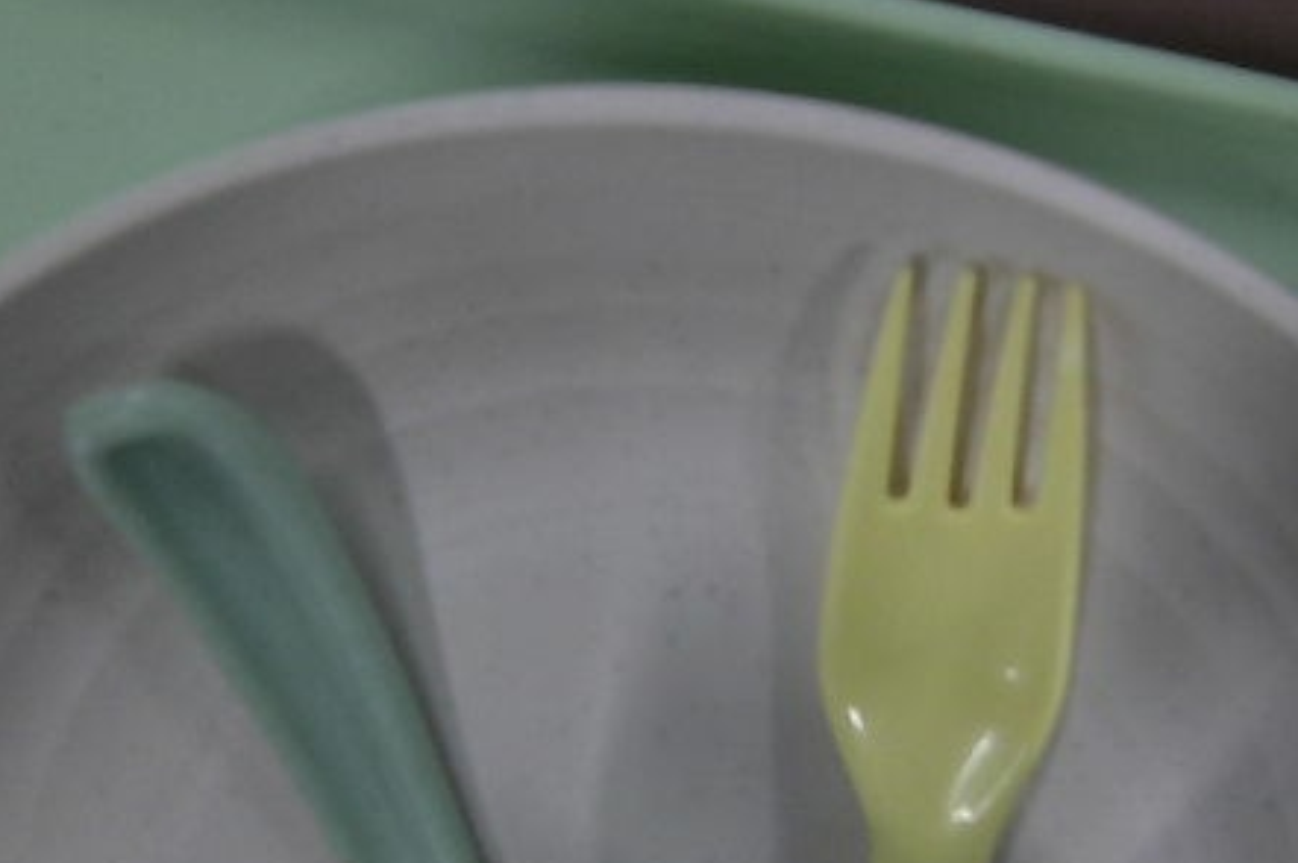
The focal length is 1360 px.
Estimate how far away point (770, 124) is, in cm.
10.7
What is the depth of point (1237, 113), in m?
0.128
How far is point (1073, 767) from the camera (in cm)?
14.8
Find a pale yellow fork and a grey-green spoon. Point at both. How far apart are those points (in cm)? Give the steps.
Pale yellow fork: at (950, 682), depth ~ 13.9 cm
Grey-green spoon: at (330, 705), depth ~ 13.9 cm
Gap in the image plane ~ 6.3 cm
Depth gap = 13.9 - 13.9 = 0.0 cm
Straight-line distance = sqrt(gap in the image plane**2 + depth gap**2) = sqrt(6.3**2 + 0.0**2) = 6.3 cm
